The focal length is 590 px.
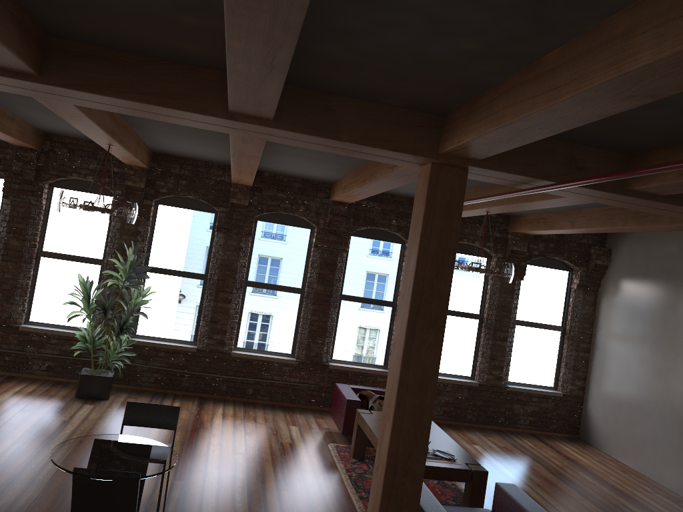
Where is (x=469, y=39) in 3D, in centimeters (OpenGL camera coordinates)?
(60, 88, -275)

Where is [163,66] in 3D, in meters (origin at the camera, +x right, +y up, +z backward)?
(-1.16, 1.06, -3.84)

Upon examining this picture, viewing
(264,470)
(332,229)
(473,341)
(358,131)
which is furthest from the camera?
(473,341)

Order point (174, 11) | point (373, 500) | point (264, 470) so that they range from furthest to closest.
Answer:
point (264, 470) → point (373, 500) → point (174, 11)

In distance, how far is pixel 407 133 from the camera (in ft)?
13.5

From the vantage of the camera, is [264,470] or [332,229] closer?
[264,470]

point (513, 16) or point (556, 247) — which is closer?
point (513, 16)

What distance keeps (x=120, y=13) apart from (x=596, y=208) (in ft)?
19.6

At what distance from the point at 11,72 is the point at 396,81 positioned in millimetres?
2390

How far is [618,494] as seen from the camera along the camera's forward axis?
7127mm

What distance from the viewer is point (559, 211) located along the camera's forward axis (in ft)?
26.3

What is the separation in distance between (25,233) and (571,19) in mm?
7947

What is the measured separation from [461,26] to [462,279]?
728 centimetres

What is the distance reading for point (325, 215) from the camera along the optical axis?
29.3 ft

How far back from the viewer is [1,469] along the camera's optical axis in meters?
5.20

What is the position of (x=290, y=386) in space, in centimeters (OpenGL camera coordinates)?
(-76, -235, -882)

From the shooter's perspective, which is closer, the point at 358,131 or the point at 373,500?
the point at 358,131

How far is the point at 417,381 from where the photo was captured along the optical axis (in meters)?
4.22

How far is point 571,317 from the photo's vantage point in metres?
9.73

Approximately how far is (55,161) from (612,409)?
352 inches

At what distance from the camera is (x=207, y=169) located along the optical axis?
8.64 metres

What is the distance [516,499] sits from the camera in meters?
4.76

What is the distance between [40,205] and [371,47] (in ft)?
22.6
